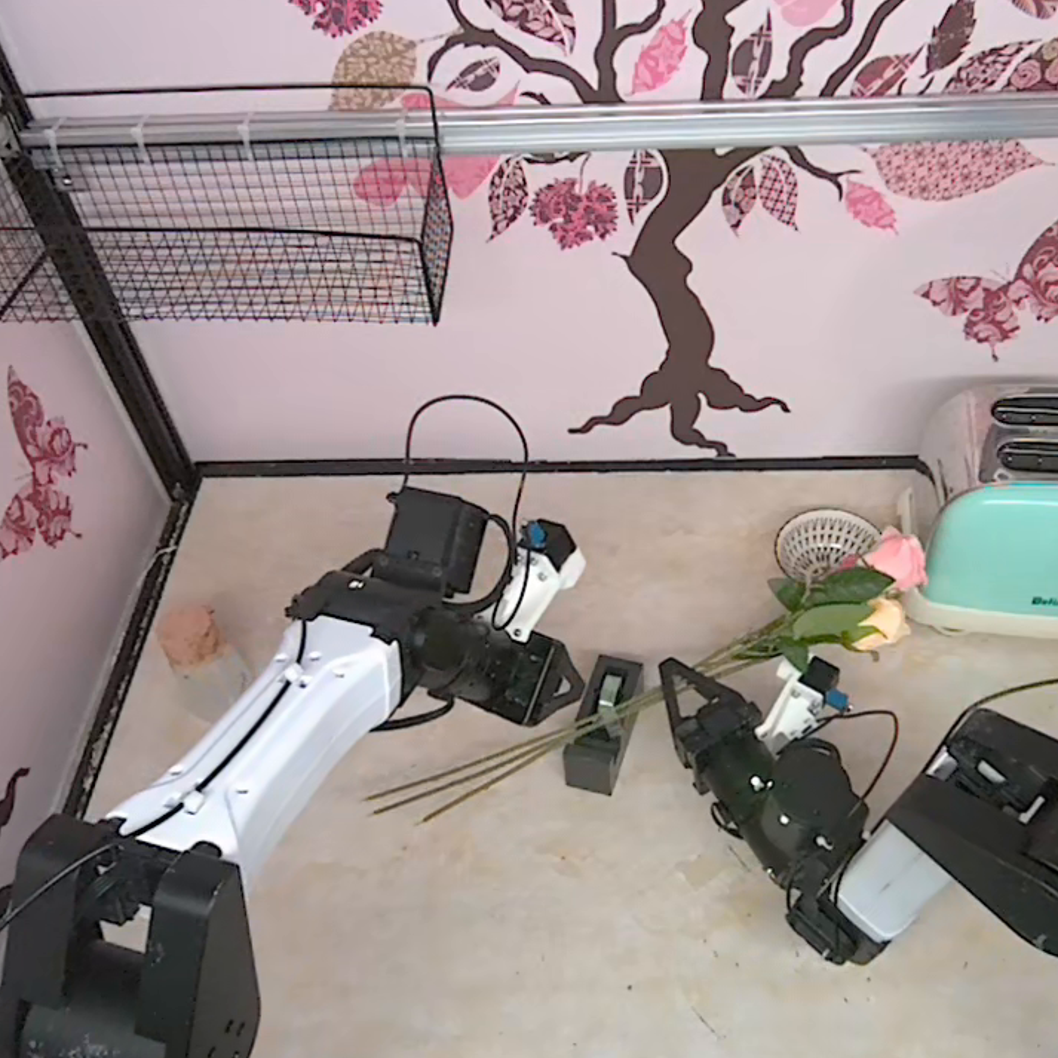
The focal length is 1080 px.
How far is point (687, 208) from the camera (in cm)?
104.4
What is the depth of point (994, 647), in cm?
107.3
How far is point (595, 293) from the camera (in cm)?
111.2
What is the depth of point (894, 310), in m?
1.138
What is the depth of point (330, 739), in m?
0.564
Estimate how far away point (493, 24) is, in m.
0.895
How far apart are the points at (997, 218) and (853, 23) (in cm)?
25.4
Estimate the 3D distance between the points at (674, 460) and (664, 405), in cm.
7.0
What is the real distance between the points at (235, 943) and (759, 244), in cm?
82.3
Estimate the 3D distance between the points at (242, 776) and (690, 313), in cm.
76.5
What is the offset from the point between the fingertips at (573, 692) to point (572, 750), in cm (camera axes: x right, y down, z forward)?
-0.6, 6.0, 7.6
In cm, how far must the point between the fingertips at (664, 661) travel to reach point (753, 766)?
12.7
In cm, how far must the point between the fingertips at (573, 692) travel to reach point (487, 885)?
19.6
